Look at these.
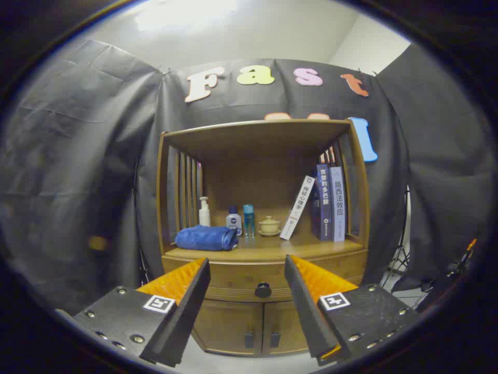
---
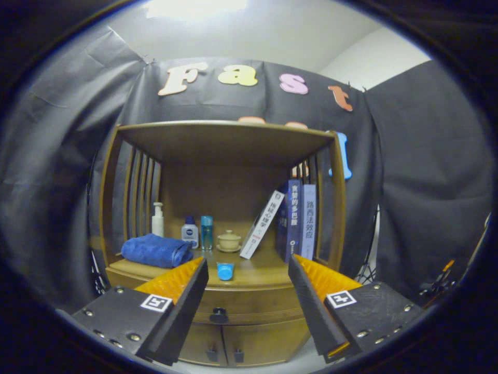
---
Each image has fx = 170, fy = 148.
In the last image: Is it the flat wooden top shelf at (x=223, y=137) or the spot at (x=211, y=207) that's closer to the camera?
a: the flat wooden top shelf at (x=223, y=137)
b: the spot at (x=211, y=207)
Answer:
a: the flat wooden top shelf at (x=223, y=137)
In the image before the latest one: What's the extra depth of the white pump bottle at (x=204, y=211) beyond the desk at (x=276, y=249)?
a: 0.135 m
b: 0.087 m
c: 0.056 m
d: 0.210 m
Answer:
d: 0.210 m
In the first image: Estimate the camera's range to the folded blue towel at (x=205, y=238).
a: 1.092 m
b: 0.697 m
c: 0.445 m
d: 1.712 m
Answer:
c: 0.445 m
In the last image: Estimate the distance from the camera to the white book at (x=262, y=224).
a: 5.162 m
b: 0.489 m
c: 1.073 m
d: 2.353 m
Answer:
b: 0.489 m
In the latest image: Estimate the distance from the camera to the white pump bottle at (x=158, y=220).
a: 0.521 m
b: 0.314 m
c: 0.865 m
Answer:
a: 0.521 m
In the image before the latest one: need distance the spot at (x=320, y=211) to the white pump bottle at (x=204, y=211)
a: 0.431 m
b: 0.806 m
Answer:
a: 0.431 m
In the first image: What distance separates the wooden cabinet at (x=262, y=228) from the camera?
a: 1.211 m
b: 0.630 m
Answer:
b: 0.630 m
